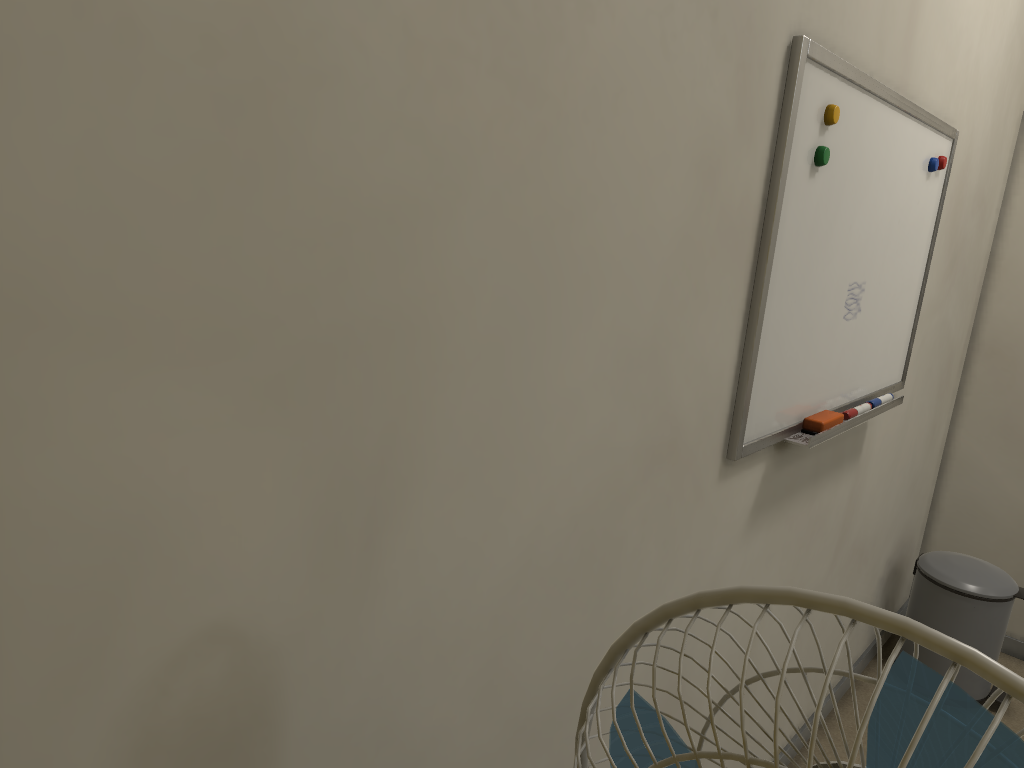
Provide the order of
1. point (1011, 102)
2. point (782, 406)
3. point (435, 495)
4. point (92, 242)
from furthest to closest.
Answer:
1. point (1011, 102)
2. point (782, 406)
3. point (435, 495)
4. point (92, 242)

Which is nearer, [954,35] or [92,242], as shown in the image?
[92,242]

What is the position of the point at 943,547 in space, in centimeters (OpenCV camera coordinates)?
(146.3, 55.4, 235.8)

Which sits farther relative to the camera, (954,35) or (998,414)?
(998,414)

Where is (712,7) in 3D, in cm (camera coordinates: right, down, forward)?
(22.5, -42.2, 78.0)

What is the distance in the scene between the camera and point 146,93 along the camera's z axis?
1.290 ft

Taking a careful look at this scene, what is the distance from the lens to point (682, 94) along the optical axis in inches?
30.50

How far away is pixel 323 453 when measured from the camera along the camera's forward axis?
533mm

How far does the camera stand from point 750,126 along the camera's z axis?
901 mm

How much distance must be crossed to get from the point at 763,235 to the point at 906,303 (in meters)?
0.792

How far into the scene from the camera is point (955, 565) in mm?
1986

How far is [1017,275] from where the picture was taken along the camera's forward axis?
83.82 inches

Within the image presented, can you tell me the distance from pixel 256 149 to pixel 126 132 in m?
0.077

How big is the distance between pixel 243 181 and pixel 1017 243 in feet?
7.921

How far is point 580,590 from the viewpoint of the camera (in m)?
0.848

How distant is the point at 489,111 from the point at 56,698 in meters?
0.518

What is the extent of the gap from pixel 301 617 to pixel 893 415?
1.647 meters

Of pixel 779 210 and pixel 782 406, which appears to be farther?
pixel 782 406

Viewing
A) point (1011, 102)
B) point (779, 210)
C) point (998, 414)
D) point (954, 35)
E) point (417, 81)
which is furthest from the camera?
point (998, 414)

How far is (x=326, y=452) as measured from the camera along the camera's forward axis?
53.5 centimetres

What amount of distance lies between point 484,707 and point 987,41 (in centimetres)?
183.9

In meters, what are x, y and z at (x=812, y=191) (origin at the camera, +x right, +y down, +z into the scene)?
(0.459, -0.294, 1.061)

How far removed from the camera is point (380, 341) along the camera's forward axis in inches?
21.60
